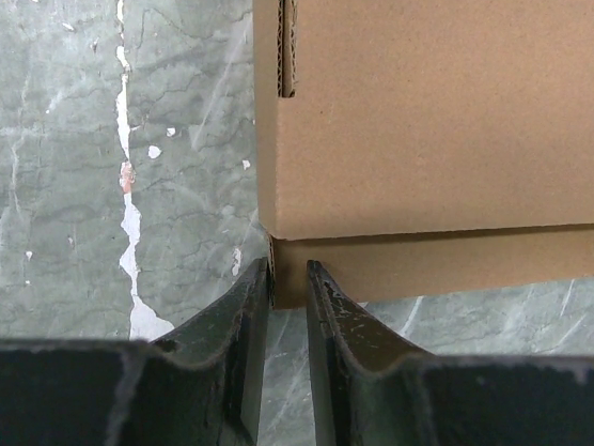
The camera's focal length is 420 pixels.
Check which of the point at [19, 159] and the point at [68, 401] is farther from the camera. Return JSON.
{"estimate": "point at [19, 159]"}
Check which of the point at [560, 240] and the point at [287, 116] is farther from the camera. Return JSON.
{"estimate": "point at [560, 240]"}
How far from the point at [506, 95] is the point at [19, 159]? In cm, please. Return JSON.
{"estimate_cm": 15.4}
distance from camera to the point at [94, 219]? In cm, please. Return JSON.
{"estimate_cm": 13.7}
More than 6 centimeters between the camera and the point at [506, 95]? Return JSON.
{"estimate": true}
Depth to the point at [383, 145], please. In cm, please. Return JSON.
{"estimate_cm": 12.8}
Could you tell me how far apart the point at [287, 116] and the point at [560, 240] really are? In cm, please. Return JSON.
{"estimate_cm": 13.2}
